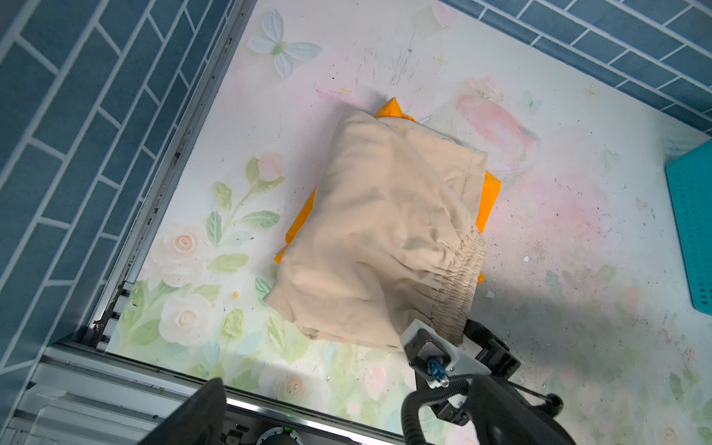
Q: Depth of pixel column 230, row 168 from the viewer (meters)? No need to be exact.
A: 0.37 meters
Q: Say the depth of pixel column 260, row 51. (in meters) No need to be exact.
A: 0.40 meters
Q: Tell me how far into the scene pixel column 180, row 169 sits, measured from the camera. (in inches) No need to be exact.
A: 15 inches
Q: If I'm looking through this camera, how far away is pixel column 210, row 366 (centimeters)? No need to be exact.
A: 33 centimeters
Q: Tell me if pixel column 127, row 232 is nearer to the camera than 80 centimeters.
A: Yes
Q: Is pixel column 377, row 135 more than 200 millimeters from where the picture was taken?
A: Yes
